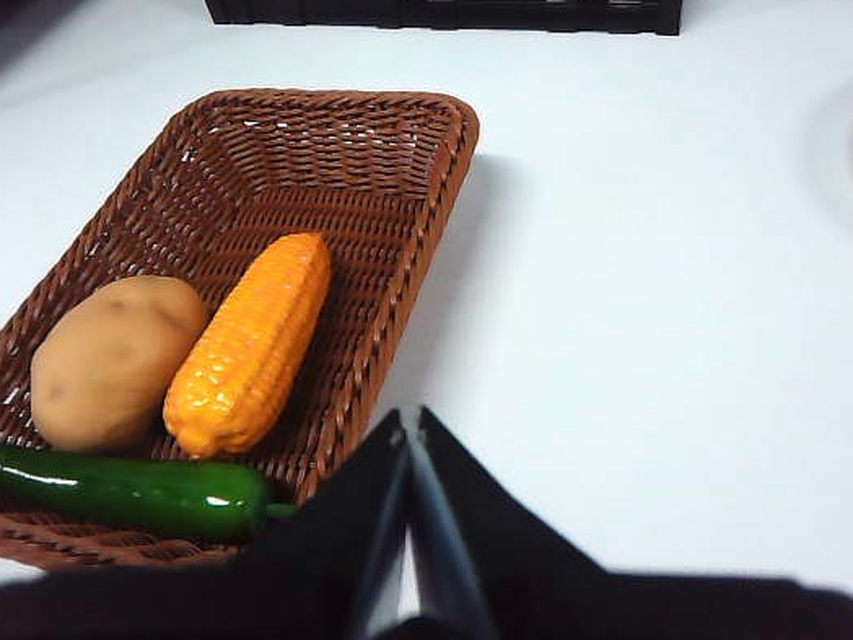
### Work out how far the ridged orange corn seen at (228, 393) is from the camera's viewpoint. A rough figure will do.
Around 31 cm.

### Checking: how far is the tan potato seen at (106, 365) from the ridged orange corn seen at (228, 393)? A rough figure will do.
Around 6 cm.

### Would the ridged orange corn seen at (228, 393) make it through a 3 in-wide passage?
Yes.

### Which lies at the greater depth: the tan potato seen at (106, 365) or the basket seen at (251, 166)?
The basket.

